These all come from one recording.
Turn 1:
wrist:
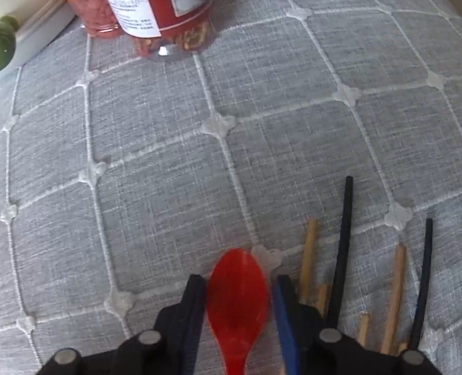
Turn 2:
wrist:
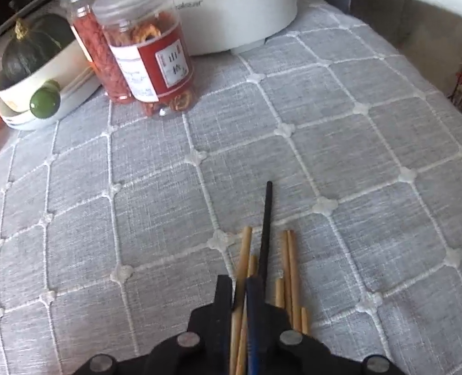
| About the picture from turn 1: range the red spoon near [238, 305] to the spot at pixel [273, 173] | 0.063 m |
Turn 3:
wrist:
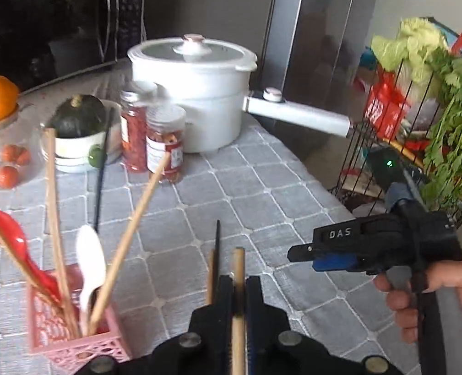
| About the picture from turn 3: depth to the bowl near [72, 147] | 0.401 m |
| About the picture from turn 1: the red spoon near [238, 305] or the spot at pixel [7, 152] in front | the red spoon near [238, 305] |
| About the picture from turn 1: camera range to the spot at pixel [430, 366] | 0.053 m |
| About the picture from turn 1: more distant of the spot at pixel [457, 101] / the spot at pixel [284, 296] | the spot at pixel [457, 101] |
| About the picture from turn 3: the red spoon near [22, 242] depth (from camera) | 0.183 m |
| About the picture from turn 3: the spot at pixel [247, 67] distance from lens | 0.426 m |
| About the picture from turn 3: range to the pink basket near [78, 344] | 0.156 m |
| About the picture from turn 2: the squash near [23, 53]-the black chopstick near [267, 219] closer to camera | the black chopstick |
